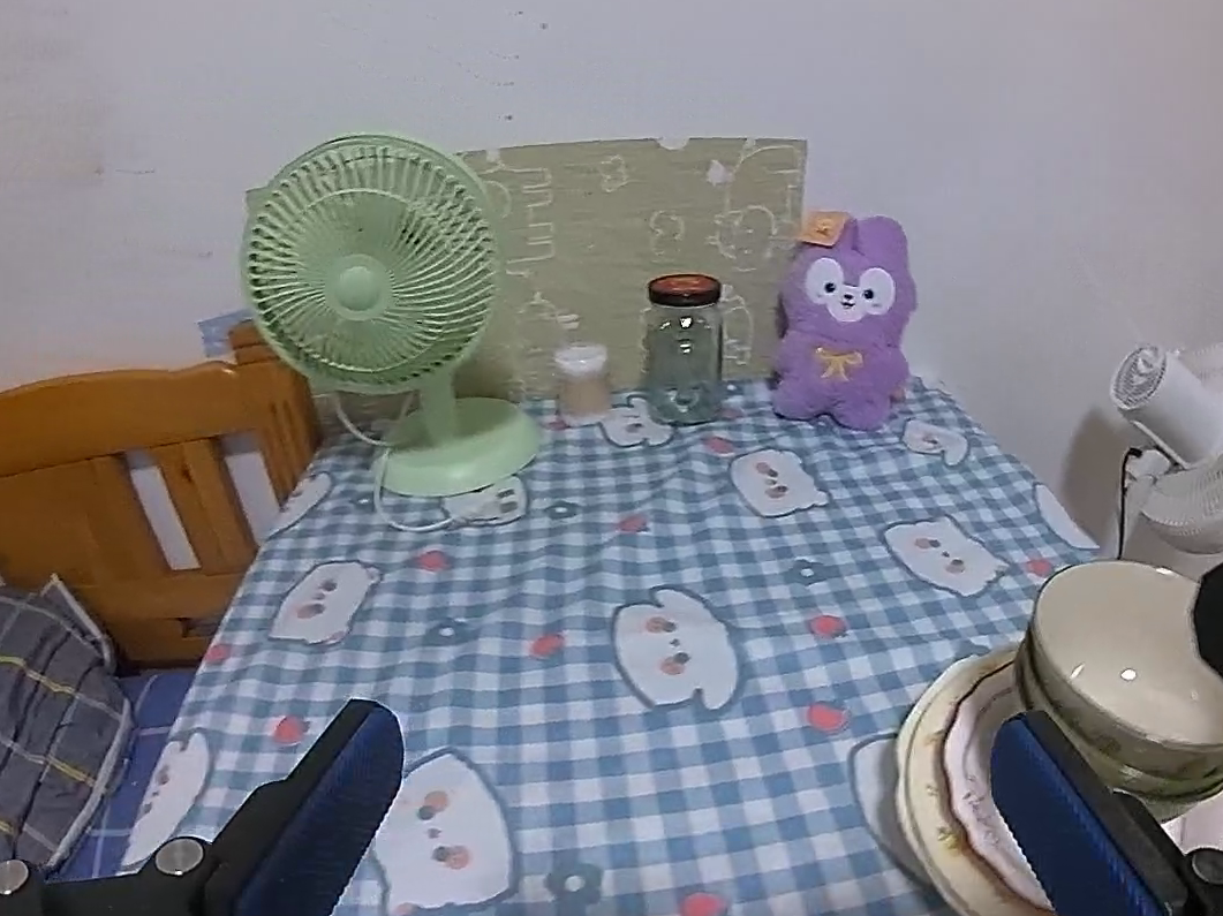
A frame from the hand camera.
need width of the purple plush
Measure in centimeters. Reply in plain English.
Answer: Around 12.4 cm, I'd say.
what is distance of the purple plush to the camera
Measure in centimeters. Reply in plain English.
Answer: Maybe 67.7 cm.
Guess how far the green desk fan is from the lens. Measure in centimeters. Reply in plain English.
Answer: I'd say 44.5 cm.
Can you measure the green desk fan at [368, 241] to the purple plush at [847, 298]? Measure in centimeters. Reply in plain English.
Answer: Just about 45.2 cm.
